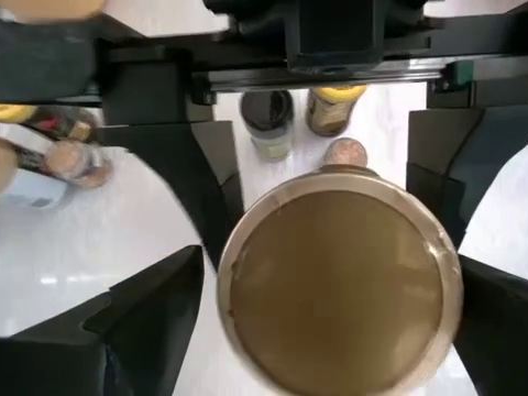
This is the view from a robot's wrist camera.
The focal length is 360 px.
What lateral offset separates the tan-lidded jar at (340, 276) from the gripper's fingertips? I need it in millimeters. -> right by 3
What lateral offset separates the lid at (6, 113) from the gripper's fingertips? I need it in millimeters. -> left by 237
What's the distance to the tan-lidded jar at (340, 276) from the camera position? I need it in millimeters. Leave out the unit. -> 83
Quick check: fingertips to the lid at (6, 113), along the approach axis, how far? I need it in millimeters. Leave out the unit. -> 195
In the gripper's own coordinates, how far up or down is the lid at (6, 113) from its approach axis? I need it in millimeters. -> up by 21
